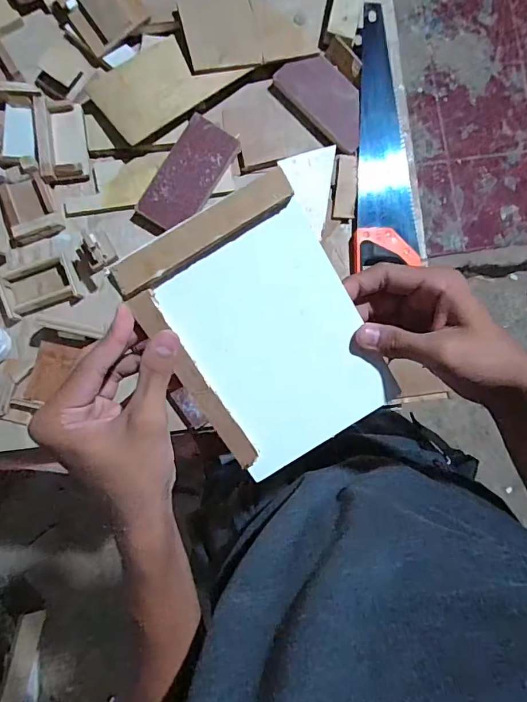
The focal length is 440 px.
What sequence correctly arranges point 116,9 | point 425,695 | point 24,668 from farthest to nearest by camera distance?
point 24,668
point 116,9
point 425,695

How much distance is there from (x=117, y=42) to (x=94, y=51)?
0.142ft

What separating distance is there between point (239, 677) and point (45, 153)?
0.780 m

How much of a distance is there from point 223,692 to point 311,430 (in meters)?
0.170

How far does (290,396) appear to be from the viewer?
0.338 metres

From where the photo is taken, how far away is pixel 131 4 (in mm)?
744

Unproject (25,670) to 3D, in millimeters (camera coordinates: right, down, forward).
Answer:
(-743, 999, 1371)

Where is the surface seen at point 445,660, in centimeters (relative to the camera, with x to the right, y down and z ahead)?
(8.7, 14.7, 20.9)

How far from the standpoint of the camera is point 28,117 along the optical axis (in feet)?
2.404

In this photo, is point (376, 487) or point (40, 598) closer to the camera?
point (376, 487)

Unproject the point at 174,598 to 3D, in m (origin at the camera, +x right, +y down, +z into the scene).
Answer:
(-0.061, 0.171, 0.303)

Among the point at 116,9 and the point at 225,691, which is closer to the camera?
the point at 225,691

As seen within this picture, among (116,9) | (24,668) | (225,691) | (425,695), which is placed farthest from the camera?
(24,668)

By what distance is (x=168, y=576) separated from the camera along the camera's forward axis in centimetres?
29.4

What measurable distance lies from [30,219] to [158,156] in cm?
24.0

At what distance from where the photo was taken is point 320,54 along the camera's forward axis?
0.786 meters

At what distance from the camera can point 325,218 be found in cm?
75.3

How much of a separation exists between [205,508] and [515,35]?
6.066ft

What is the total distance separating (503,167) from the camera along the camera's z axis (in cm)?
143.0

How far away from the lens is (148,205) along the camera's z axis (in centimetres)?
73.6

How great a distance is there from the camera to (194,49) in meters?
0.741

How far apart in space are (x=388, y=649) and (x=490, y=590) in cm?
6.7

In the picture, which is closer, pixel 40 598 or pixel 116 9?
pixel 116 9
